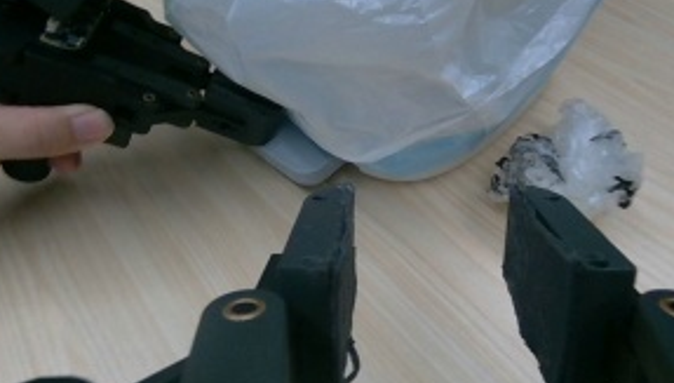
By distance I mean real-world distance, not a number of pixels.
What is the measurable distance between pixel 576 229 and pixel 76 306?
263 millimetres

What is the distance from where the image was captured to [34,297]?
0.921ft

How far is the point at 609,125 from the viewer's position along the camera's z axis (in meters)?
0.247

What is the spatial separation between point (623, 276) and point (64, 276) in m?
0.287

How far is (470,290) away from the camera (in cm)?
24.9

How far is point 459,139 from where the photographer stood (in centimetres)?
24.1

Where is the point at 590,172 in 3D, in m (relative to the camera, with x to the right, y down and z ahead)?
(0.120, -0.009, 0.231)

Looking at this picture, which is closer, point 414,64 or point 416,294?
point 414,64

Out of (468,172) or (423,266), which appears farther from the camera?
(468,172)

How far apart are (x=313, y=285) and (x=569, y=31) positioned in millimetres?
193

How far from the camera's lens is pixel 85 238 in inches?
11.80

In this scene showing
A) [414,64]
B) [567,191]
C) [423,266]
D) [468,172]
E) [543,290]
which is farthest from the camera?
[468,172]

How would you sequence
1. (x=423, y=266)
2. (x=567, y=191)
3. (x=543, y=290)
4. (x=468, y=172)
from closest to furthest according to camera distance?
1. (x=543, y=290)
2. (x=567, y=191)
3. (x=423, y=266)
4. (x=468, y=172)

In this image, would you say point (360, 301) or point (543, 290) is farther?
point (360, 301)

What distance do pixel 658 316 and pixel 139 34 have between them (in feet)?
0.853

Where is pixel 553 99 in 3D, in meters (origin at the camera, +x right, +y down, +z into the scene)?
(0.141, -0.060, 0.321)

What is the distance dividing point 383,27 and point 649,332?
0.133 metres

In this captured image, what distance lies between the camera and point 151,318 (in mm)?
264

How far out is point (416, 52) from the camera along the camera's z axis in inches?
7.02

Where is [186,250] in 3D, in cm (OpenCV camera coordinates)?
(-8.1, 3.2, 28.6)

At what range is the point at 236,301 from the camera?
73 mm

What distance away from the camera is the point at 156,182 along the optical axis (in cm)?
31.9

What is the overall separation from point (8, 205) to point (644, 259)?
1.182ft
